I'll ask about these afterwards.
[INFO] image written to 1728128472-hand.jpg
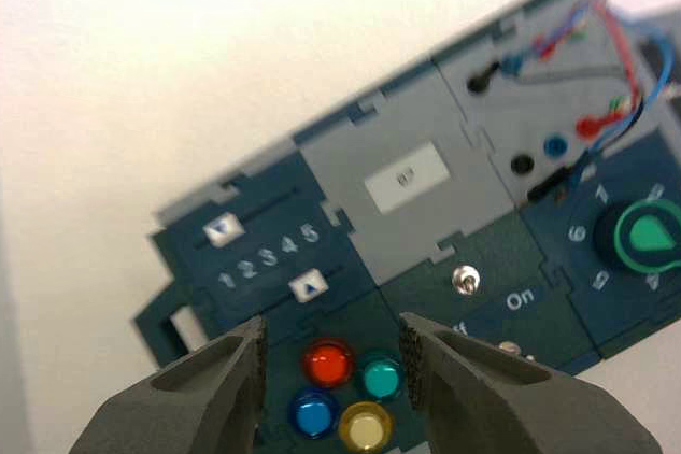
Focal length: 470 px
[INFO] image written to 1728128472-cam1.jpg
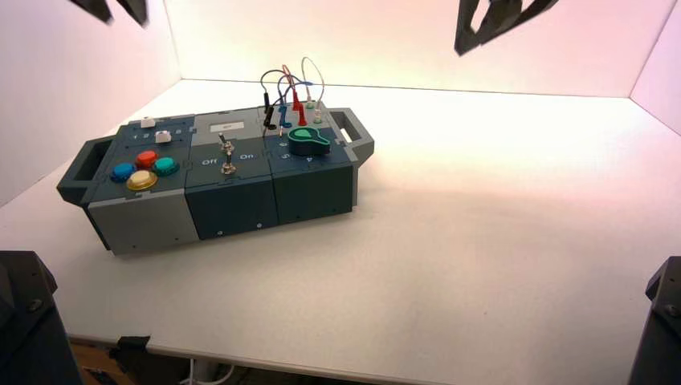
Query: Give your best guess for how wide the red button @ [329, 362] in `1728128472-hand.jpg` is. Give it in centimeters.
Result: Just about 3.0 cm.
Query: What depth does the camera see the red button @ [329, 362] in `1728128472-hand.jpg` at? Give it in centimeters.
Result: 28.3 cm.
